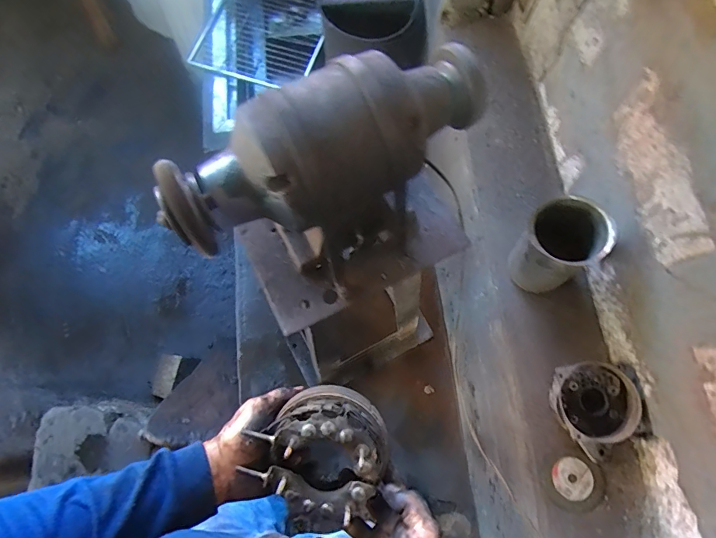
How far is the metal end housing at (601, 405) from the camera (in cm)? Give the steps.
Endpoints: (558, 367), (621, 443)
Physical size ≈ 17.5 cm
Size in pixels = √((621 − 558)² + (443 − 367)²) = 99 px
Focal length ≈ 410 px
Distance = focal length × physical size / size in pixels = 410 × 17.5 / 99 = 72.5 cm
